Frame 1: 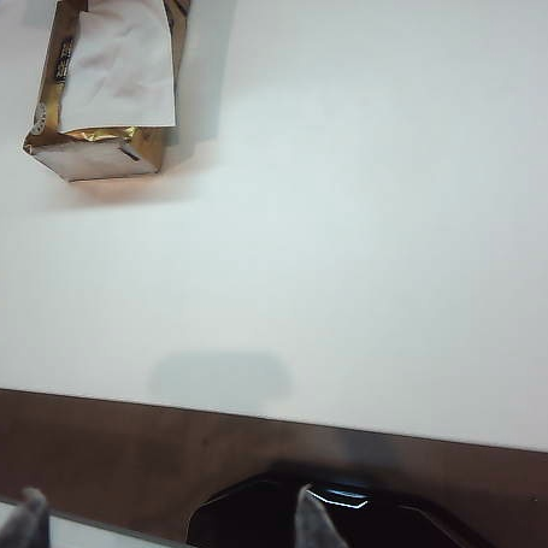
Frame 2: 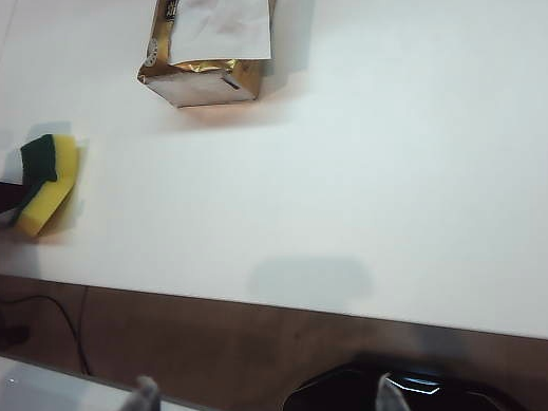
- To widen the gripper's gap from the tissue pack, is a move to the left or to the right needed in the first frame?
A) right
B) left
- A) right
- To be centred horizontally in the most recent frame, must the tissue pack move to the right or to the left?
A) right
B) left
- A) right
